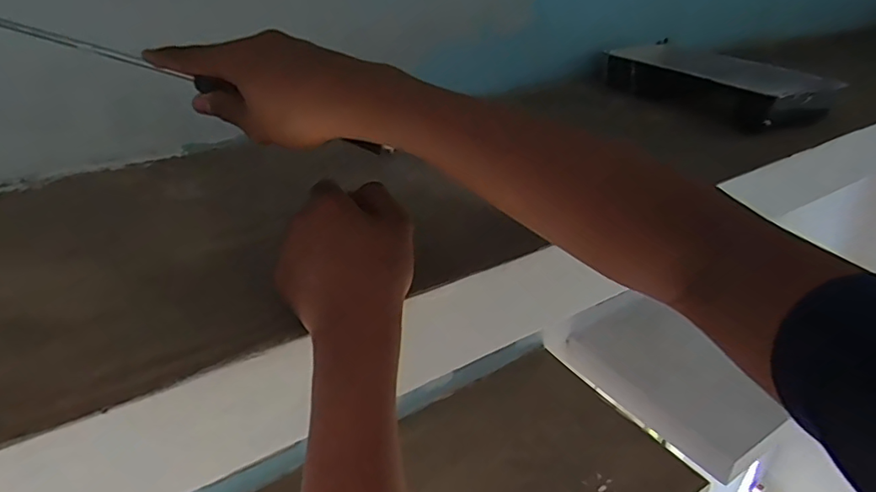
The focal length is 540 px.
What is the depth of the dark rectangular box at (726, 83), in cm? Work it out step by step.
Endpoints: (606, 58), (828, 110)
Real size ≈ 35.4 cm
Apparent size = √((828 − 606)² + (110 − 58)²) = 228 px
Distance from the camera = focal length × real size / apparent size = 540 × 35.4 / 228 = 83.8 cm
